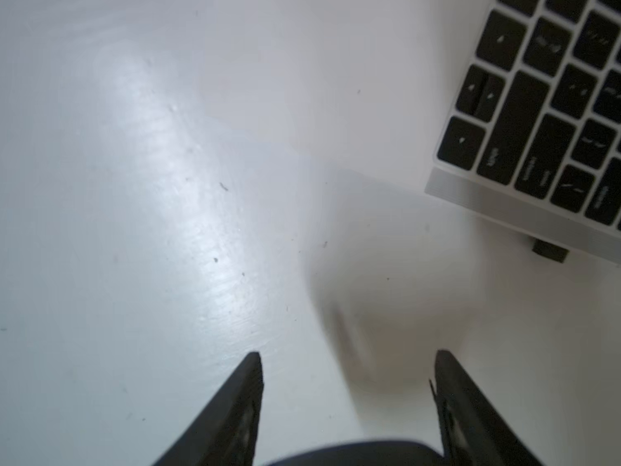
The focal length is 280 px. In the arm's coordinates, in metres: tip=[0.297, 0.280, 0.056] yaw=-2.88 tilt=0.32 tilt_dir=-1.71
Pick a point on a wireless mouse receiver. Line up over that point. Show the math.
Wireless mouse receiver: at (549, 249)
Where the gripper would land: (329, 313)
Gap right in the picture ~ 0.108 m
Gap up in the picture ~ 0.029 m
Picture right, in the arm's axes = (cos(yaw), sin(yaw)) = (cos(-2.88), sin(-2.88)) = (-0.966, -0.259)
Picture up, in the arm's axes = (-sin(yaw), cos(yaw)) = (0.259, -0.966)
Move = gap right * picture right + gap up * picture up = 0.108 * (-0.966, -0.259) + 0.029 * (0.259, -0.966) = (-0.097, -0.056) m
New position = tip + move = (0.297, 0.280) + (-0.097, -0.056) = (0.200, 0.224) m
Length of the move = sqrt((-0.097)**2 + (-0.056)**2) = 0.112 m
Already lined up (within 0.02 m)? 0.112 >= 0.02, so no
